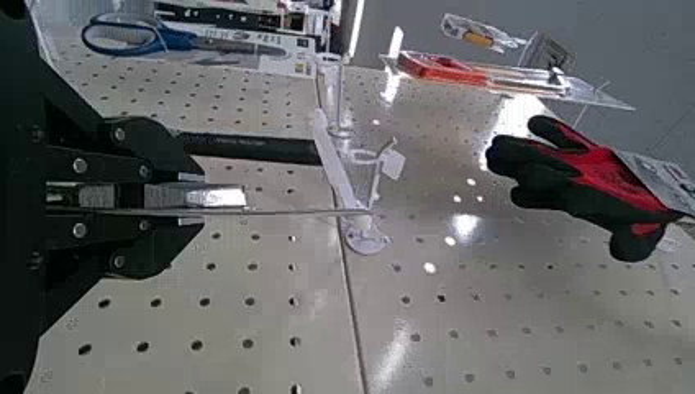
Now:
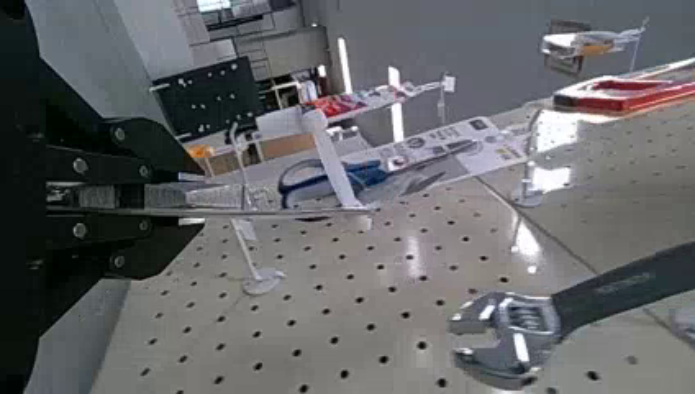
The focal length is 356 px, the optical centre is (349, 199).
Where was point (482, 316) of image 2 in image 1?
hidden
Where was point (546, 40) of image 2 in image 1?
[445, 16]
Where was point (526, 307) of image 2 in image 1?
hidden
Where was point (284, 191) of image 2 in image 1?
[92, 23]
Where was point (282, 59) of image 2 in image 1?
out of view
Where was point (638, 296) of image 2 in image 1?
[239, 150]
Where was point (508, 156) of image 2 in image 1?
[301, 71]
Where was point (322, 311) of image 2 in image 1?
hidden
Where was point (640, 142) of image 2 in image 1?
[469, 128]
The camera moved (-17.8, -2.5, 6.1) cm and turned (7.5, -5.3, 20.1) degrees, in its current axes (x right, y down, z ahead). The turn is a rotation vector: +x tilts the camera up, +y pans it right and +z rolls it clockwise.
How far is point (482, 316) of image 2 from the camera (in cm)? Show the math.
Match in image 1: hidden, so can't triangulate
Depth by eye ≈ 16.0 cm
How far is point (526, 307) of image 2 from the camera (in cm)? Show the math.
Match in image 1: hidden, so can't triangulate
Depth by eye ≈ 16.0 cm
